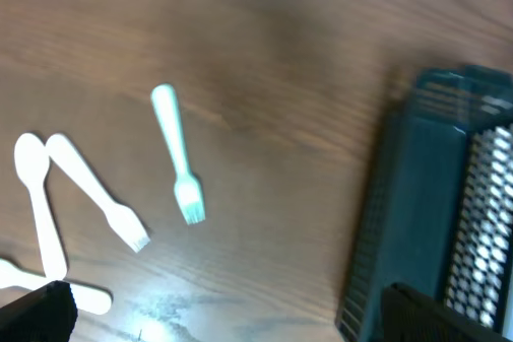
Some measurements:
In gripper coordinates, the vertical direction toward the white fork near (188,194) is down.
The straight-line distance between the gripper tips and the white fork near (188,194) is 27.2cm.
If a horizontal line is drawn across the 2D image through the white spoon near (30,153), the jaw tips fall below it.
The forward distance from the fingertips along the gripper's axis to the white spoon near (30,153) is 27.0cm.
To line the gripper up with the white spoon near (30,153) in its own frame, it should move 21.4cm to the left and 5.9cm down.
